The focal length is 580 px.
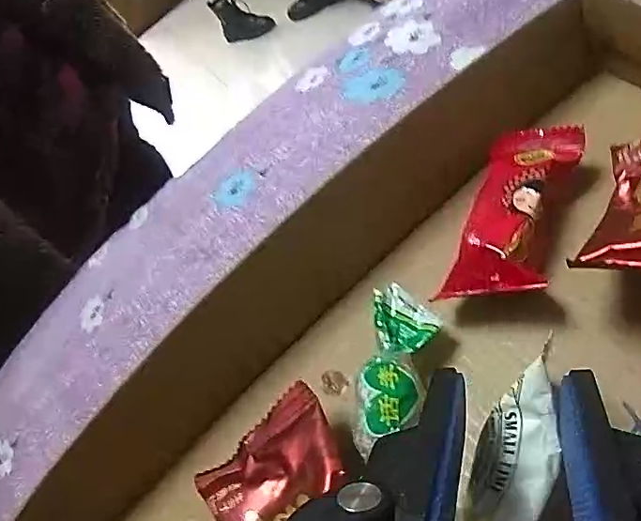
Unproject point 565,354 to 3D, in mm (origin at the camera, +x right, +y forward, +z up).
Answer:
(66, 147, -27)

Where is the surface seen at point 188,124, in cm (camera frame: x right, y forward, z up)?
(-47.1, 191.5, 44.7)

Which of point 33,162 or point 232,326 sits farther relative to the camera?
point 33,162

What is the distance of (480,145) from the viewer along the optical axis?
0.193 m

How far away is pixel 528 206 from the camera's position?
0.156 m

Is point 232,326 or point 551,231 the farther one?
point 232,326

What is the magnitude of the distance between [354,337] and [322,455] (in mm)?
48

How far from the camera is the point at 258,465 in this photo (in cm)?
16.1

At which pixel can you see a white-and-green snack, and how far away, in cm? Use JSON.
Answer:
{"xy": [512, 468], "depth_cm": 10.5}

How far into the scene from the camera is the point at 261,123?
0.884 ft

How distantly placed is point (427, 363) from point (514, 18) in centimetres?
16.1

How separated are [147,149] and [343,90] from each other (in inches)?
15.27

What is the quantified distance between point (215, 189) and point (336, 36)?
1640 millimetres

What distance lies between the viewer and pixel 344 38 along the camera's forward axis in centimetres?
27.8

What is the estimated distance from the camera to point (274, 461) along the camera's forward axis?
0.158m

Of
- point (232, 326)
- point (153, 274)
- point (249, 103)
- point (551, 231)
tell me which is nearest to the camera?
point (551, 231)

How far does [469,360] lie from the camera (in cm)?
16.1

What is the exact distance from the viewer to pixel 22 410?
25.5 cm
